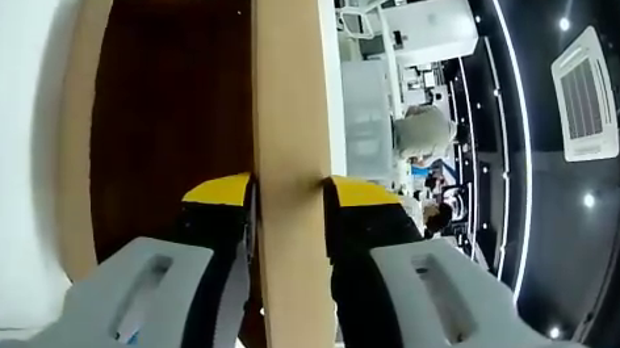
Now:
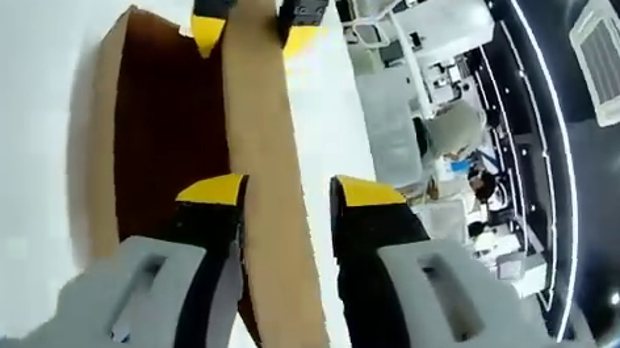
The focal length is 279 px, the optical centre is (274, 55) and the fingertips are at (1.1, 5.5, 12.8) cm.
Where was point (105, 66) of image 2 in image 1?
[92, 10]
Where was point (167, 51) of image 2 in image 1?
[164, 4]
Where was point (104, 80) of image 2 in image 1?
[88, 28]
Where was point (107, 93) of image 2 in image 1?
[89, 46]
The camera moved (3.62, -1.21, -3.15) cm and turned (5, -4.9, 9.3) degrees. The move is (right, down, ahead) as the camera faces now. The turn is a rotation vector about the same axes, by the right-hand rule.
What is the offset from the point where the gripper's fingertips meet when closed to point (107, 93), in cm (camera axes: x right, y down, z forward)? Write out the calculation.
Match in image 1: (89, 46)
Lens distortion: too large to triangulate
Depth: about 22.7 cm
Right of the camera: about -15.8 cm
Down from the camera: about 3.6 cm
From the fingertips = (right, down, depth) - fingertips = (-15.8, 3.6, 22.7) - (1.1, 5.5, 12.8) = (-16.9, -1.9, 9.9) cm
If I closed now, would that point be between the fingertips? no
